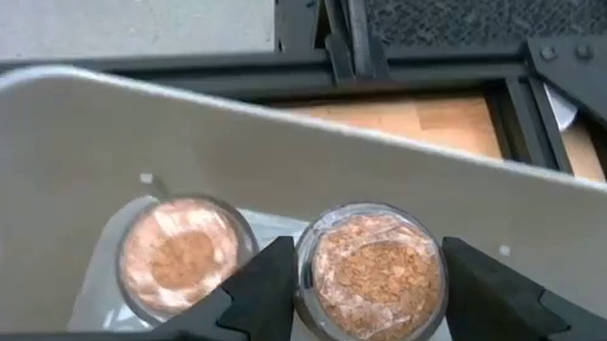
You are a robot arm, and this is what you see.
[INFO] the light grey bin at <46, 145> depth (centimetres): 11.6
[INFO] the spot at pixel <136, 87> depth (centimetres): 10.4
[INFO] the spot at pixel <223, 130> depth (centimetres): 11.1
